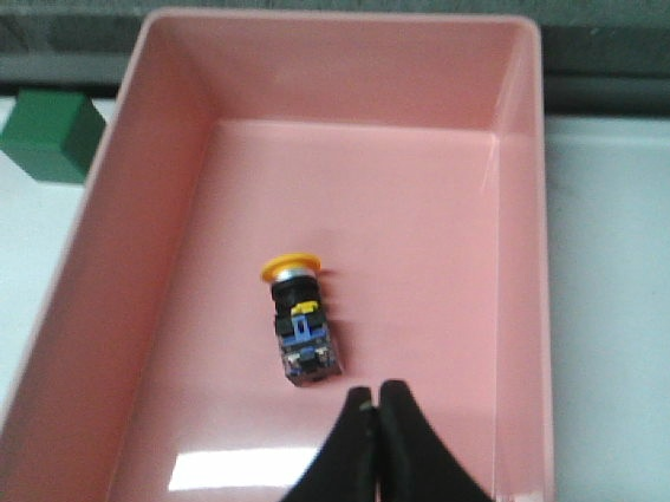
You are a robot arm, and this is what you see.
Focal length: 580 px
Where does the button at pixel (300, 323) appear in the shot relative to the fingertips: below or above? In the shot, the button at pixel (300, 323) is above the fingertips.
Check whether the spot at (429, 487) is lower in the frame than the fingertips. Yes.
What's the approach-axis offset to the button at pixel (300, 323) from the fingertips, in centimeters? Something like 20.3 cm.
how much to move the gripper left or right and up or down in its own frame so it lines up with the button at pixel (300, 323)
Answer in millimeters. Move 45 mm to the left and 74 mm down.
